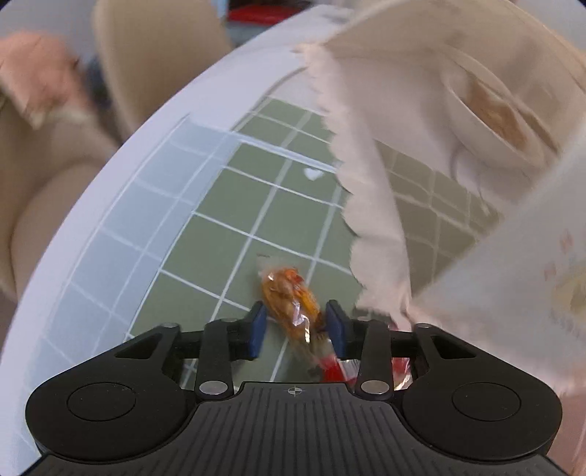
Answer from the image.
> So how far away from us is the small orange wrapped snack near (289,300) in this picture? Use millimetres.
155 mm
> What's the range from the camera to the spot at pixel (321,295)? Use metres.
0.175 m
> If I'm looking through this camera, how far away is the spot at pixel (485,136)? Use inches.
9.2 in
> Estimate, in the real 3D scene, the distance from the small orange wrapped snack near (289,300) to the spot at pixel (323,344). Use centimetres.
3.3 cm
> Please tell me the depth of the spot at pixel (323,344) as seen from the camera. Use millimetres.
152 mm
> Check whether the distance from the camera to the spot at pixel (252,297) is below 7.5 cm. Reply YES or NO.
NO
